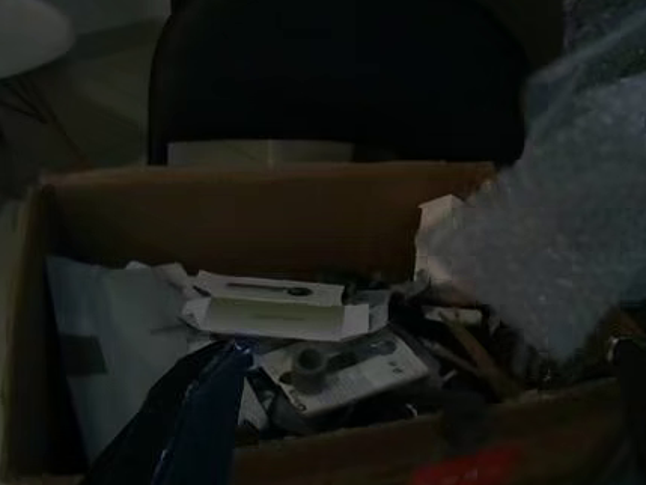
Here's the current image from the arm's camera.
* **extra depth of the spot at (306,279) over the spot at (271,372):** 136mm.
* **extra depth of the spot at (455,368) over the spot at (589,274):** 197mm.
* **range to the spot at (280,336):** 511mm.
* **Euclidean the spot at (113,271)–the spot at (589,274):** 376mm.
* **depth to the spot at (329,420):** 464mm.
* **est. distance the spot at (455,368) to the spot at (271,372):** 155mm.
